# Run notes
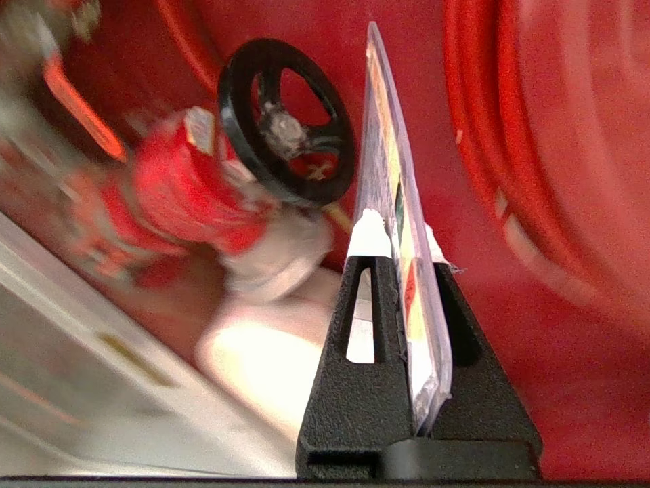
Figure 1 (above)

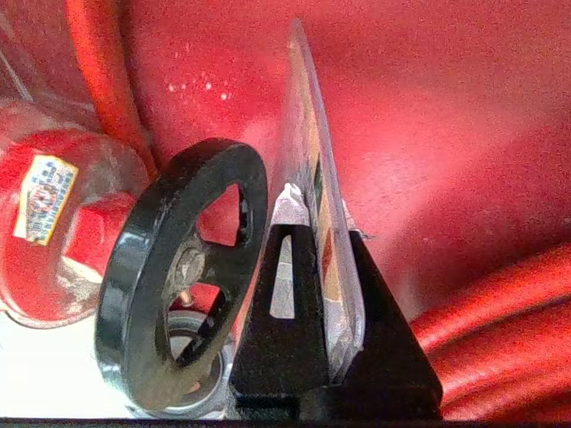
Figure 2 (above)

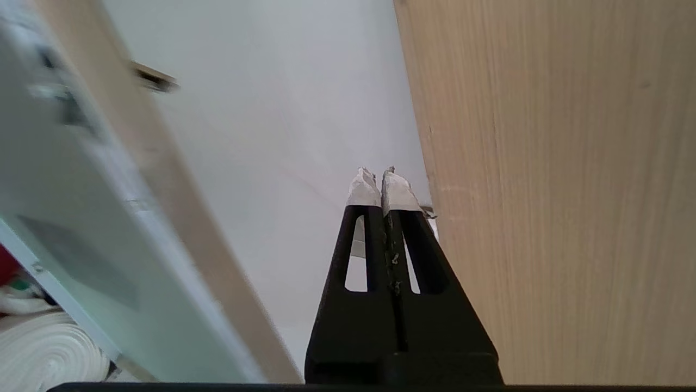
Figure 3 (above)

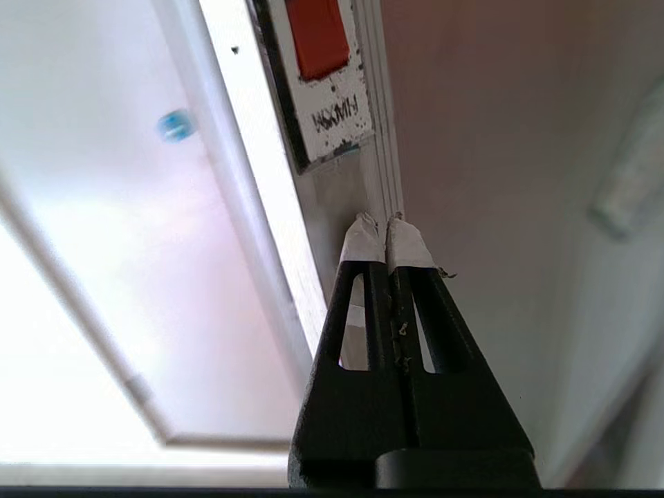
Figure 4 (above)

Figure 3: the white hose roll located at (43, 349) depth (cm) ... 58.7
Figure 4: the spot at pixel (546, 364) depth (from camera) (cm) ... 74.7
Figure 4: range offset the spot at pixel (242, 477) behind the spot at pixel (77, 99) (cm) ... 64.1
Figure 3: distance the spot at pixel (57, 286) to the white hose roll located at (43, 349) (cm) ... 11.6
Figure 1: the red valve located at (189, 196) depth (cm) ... 31.2
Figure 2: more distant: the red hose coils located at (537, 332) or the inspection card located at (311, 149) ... red hose coils
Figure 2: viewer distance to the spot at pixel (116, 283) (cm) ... 15.3
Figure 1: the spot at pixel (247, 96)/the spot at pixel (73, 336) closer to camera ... spot at pixel (247, 96)
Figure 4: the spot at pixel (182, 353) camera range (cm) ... 120.3
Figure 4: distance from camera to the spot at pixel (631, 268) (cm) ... 62.7
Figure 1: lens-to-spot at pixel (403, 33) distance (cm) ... 30.0
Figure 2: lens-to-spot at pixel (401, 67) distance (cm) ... 21.0
